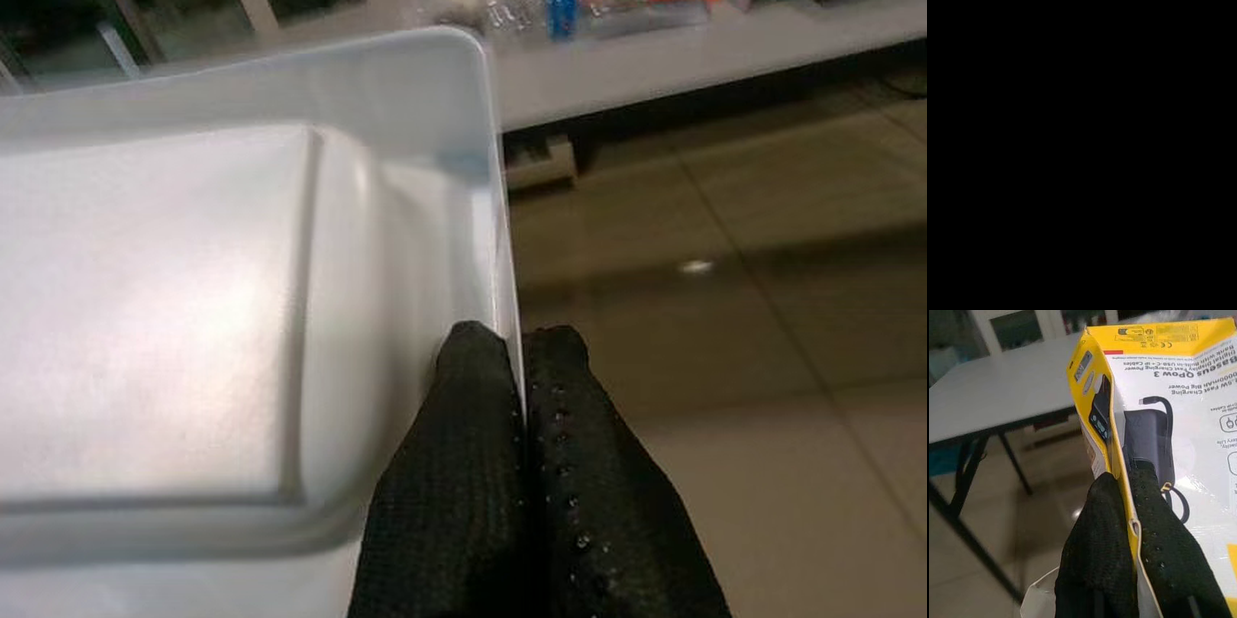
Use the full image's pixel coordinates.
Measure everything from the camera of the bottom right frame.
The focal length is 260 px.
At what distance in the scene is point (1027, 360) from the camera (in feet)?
2.845

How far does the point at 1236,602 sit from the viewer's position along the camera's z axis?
78 millimetres

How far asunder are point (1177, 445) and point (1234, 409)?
0.032 meters

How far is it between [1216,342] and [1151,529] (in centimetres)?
12.4

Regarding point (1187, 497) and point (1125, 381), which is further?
point (1125, 381)

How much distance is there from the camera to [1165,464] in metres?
0.112

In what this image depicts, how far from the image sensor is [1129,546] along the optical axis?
0.061 meters

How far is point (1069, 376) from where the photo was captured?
0.145 metres

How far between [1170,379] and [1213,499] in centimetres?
6.8

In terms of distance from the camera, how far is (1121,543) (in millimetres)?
60

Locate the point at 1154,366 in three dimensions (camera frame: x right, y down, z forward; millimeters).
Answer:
(39, -53, 140)

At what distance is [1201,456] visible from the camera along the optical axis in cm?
11.4

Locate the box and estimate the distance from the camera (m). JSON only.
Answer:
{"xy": [1193, 437], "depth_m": 0.119}

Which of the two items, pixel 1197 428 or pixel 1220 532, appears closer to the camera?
pixel 1220 532

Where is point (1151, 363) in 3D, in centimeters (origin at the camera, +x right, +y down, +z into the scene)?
(3.8, -5.5, 14.1)

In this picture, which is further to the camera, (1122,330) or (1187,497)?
(1122,330)

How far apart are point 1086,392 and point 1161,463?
0.051m

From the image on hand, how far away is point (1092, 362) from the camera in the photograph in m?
0.129
